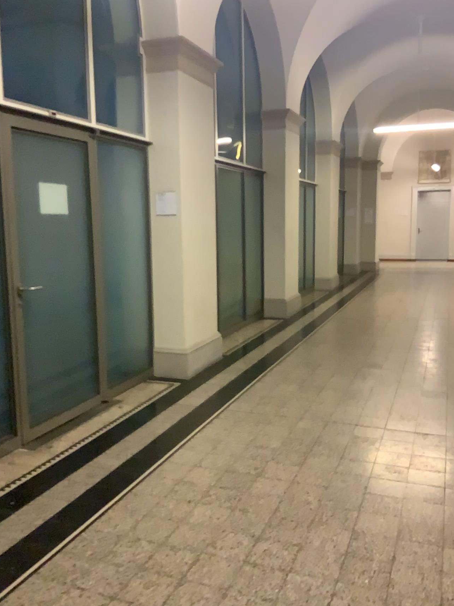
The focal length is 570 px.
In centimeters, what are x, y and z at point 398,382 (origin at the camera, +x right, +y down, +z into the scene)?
(150, 69, 494)

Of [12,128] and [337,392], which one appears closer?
[12,128]

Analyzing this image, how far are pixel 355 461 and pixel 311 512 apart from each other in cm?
67

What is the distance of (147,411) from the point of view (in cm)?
437

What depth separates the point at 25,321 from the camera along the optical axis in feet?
12.2

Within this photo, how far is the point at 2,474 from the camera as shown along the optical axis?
3.28 meters

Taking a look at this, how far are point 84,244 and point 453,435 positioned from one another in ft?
9.91

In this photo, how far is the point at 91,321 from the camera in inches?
180

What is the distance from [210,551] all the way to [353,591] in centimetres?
64

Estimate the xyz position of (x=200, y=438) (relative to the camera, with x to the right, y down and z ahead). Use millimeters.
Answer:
(-181, 910, 3841)

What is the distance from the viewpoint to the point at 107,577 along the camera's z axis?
2376 millimetres

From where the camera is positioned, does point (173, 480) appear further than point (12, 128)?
No

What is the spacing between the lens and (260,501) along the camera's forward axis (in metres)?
2.98

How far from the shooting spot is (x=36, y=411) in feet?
12.9

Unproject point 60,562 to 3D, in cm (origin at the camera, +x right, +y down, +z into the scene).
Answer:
(-73, 113, 249)

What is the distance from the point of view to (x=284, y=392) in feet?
15.7

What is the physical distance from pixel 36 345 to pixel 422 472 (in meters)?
2.59

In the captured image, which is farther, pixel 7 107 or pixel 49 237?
pixel 49 237

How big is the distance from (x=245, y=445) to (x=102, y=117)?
3.01 metres

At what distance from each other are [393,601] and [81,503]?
1.60 meters

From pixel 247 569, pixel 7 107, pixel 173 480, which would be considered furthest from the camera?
pixel 7 107

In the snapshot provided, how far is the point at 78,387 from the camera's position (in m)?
4.42

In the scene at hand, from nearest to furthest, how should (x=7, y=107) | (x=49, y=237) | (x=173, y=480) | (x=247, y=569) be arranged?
(x=247, y=569) → (x=173, y=480) → (x=7, y=107) → (x=49, y=237)
